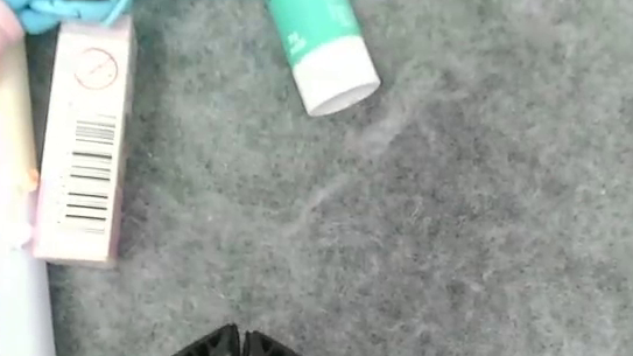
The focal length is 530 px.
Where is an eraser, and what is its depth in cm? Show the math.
Position in the image: (85, 155)
Endpoints: (73, 263), (95, 26)
Span in the image = √((95 − 73)² + (263 − 26)²) = 238 px
Real span ≈ 6.4 cm
Distance from the camera = focal length × real span ÷ span in the image = 530 × 6.4 ÷ 238 = 14.3 cm
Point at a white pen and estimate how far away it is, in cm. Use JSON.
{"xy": [15, 330], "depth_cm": 13.5}
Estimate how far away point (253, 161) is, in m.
0.16
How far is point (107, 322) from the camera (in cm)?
14.8
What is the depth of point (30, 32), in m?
0.14
